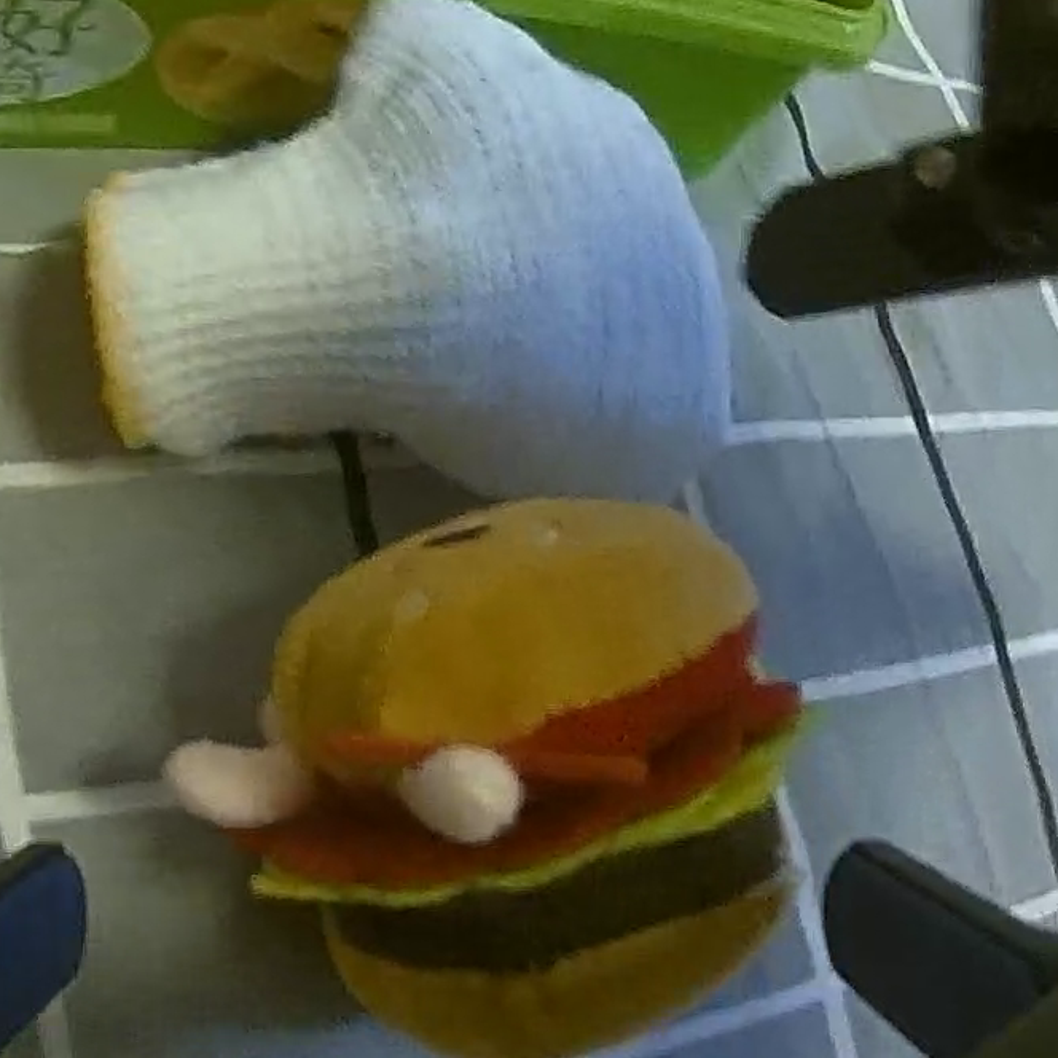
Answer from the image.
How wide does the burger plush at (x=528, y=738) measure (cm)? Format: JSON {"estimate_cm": 7.5}
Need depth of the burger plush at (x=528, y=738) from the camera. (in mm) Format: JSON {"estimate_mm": 132}
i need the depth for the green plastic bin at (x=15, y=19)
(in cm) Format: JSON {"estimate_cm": 18.4}
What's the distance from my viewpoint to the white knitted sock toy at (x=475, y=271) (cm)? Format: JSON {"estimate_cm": 18.1}
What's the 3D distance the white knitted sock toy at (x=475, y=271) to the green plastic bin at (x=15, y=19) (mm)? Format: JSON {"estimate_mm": 97}
